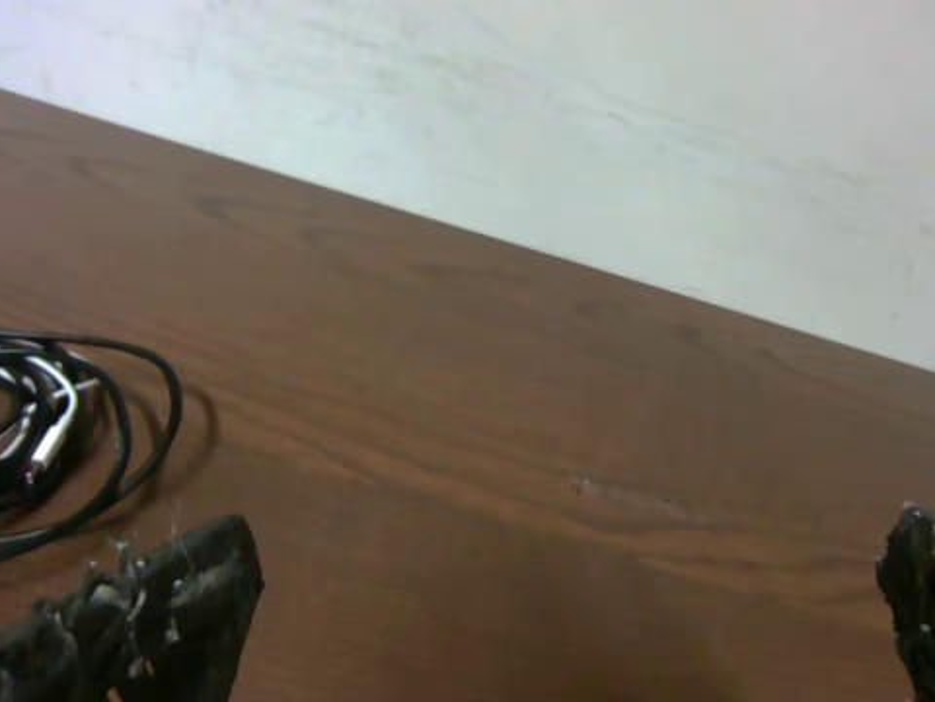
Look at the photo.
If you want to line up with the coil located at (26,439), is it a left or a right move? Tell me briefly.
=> Left, I think.
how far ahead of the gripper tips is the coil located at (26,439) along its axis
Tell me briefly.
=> Around 155 mm forward.
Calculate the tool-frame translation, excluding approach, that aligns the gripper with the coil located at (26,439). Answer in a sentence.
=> Move the gripper 229 mm left and 76 mm down.
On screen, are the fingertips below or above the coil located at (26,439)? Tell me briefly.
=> The fingertips appear below the coil located at (26,439) in the picture.
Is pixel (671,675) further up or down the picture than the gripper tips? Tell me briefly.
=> In the picture, pixel (671,675) appears further down.
